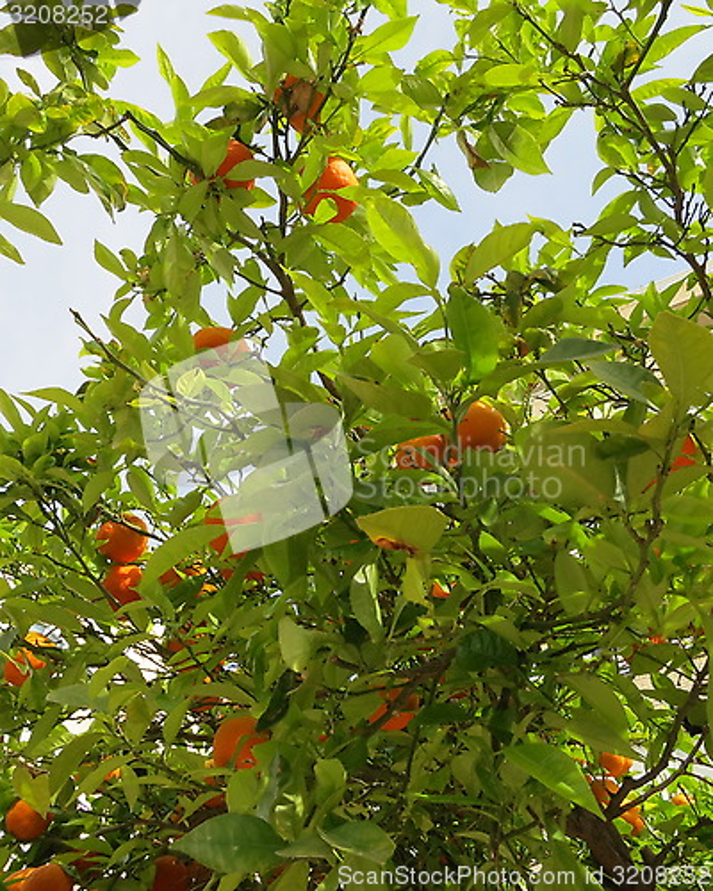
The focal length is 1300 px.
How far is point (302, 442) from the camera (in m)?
1.11
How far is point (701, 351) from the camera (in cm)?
92.1
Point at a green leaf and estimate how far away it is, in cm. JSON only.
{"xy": [232, 843], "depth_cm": 100.2}
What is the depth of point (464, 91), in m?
1.53
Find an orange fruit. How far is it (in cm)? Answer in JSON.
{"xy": [330, 188], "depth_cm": 144.1}
